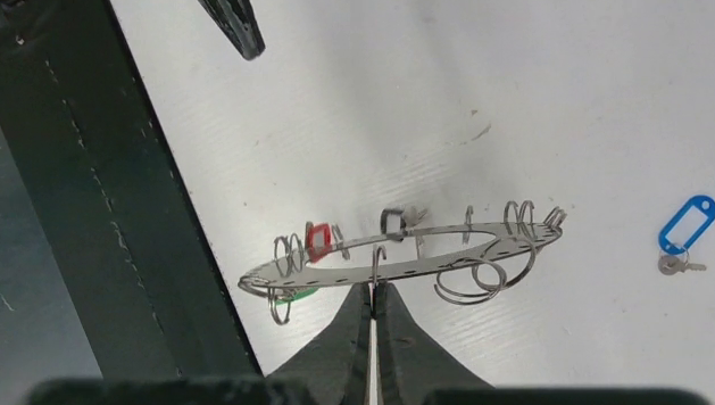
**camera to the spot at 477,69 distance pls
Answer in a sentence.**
I'd estimate 14.5 inches.

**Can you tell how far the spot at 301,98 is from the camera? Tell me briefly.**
Roughly 15.4 inches.

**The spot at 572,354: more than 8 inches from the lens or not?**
yes

